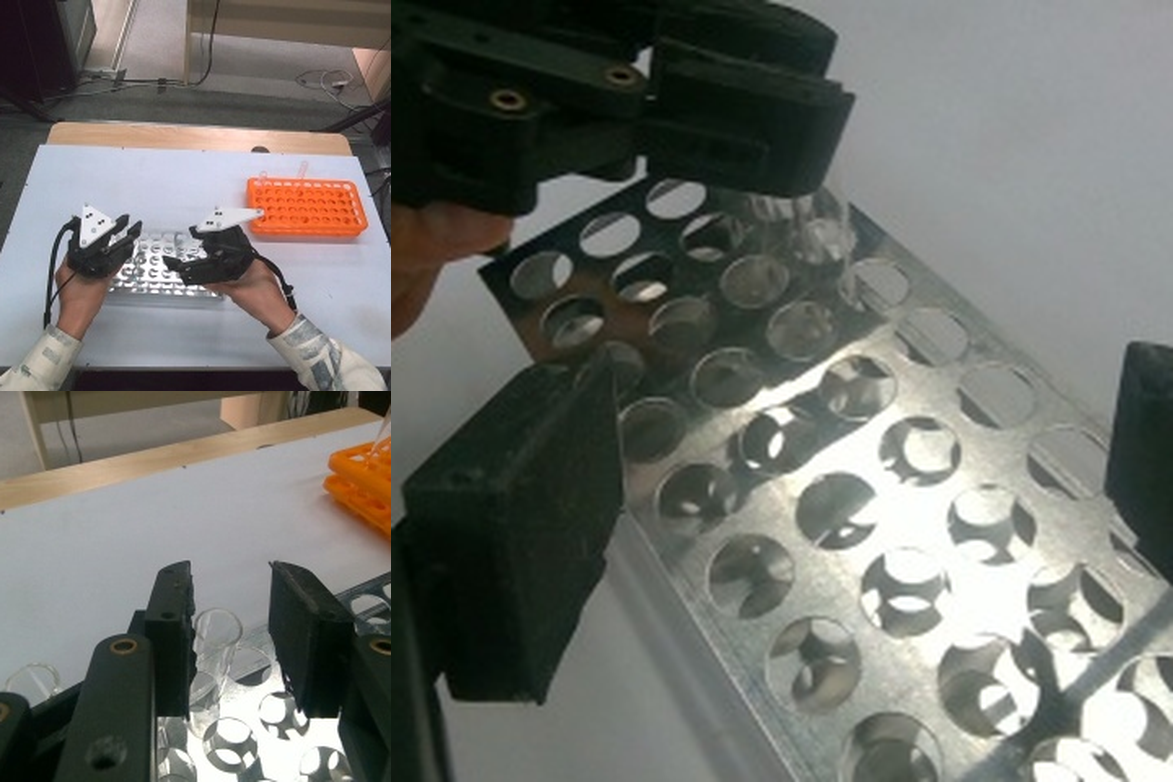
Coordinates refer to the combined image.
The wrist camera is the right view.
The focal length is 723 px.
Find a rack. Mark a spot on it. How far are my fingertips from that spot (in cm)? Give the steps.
Where the fingertips would meet: at (871, 439), depth ≈ 11.2 cm
Rack: at (842, 498), depth ≈ 16.0 cm
Forward = object depth - fingertip depth = 16.0 - 11.2 = 4.8 cm
Right of the fingertips ≈ -0.2 cm
Down from the fingertips ≈ 1.6 cm
Distance = sqrt(forward^2 + right^2 + down^2) = sqrt(4.8^2 + (-0.2)^2 + 1.6^2) = 5.1 cm
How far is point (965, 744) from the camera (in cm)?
13.0
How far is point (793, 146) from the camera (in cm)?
14.8
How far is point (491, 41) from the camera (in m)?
0.120
